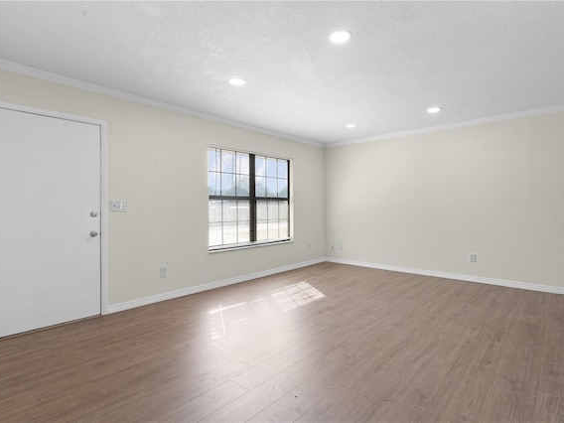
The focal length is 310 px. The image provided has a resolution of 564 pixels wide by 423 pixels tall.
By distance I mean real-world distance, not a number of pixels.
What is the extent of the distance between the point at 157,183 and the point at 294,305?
7.60 ft

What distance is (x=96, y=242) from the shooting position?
11.4 feet

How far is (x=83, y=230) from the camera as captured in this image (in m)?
3.39

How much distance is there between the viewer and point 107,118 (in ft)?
11.7

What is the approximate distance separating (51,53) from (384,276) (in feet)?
16.9

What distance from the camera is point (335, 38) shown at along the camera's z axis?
8.04 ft

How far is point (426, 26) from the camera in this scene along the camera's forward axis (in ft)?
7.50

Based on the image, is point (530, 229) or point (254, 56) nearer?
point (254, 56)

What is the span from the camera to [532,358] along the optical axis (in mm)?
2419

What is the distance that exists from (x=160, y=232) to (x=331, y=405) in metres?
2.97

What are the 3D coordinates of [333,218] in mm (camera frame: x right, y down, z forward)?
(1093, 159, 6608)

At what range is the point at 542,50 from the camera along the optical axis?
262cm

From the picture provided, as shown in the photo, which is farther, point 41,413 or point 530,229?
point 530,229

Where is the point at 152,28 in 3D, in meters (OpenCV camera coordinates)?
(-0.97, -1.37, 2.34)

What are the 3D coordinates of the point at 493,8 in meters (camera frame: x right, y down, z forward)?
(1.43, -1.37, 2.08)

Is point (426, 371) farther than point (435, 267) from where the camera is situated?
No

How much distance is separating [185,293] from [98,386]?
2.13 metres

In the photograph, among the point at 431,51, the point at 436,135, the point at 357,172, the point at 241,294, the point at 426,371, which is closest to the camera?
the point at 426,371

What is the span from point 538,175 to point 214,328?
4.77 metres

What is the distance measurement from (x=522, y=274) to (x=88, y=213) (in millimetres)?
5778

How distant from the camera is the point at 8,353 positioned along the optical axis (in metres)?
2.62

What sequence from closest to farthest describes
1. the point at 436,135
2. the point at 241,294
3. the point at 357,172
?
1. the point at 241,294
2. the point at 436,135
3. the point at 357,172

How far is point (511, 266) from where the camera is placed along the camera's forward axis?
4550mm
